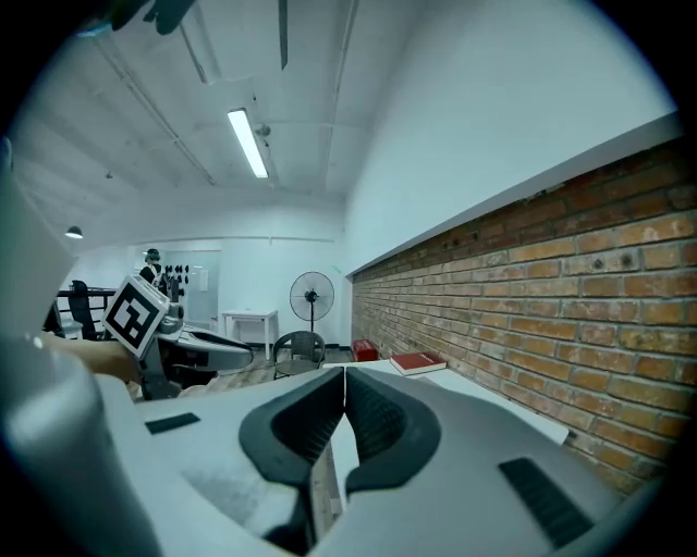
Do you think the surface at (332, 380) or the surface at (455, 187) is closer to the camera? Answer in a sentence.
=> Out of the surface at (332, 380) and the surface at (455, 187), closest to the camera is the surface at (332, 380).
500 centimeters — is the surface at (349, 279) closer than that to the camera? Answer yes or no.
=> yes
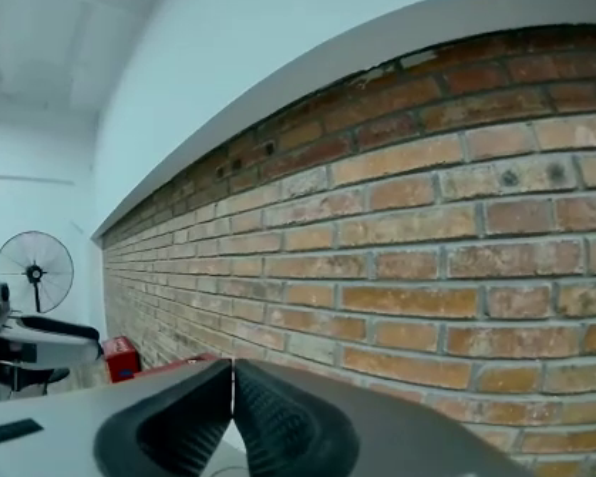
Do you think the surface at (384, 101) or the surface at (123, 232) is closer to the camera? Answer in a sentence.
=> Out of the surface at (384, 101) and the surface at (123, 232), closest to the camera is the surface at (384, 101).
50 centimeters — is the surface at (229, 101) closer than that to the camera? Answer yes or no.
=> yes
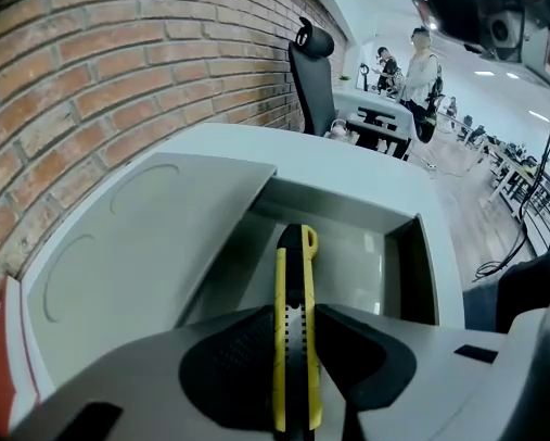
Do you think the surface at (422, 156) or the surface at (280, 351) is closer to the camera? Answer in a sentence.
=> Out of the surface at (422, 156) and the surface at (280, 351), closest to the camera is the surface at (280, 351).
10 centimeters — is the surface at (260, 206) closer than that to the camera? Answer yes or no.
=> no
